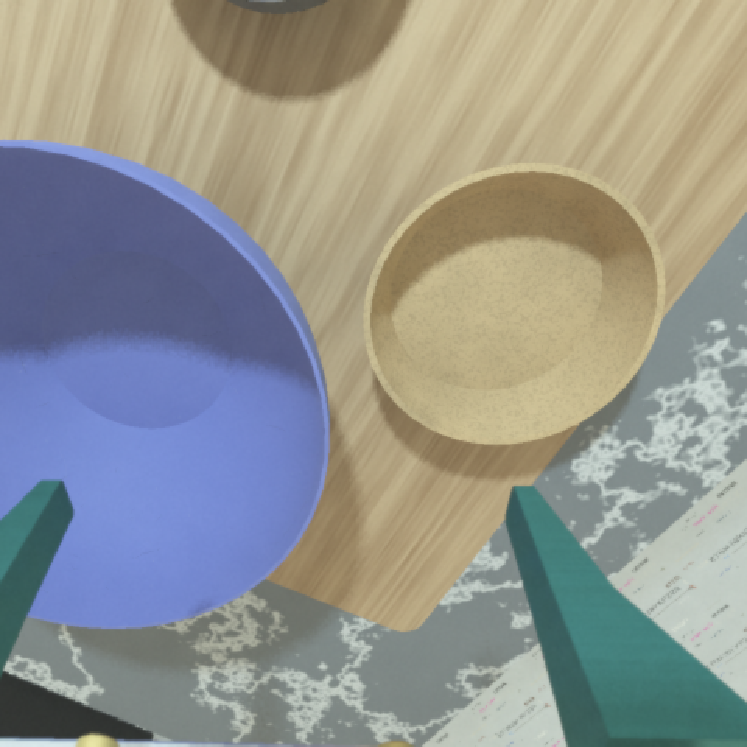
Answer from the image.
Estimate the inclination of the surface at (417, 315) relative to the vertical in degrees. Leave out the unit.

90

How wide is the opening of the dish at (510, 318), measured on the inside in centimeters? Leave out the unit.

10.7

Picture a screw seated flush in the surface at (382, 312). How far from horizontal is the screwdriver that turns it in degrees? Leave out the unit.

20

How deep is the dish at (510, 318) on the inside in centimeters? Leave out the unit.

2.8

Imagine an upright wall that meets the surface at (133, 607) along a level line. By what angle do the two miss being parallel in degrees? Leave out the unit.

3

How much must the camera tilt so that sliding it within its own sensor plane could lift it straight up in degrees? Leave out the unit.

65

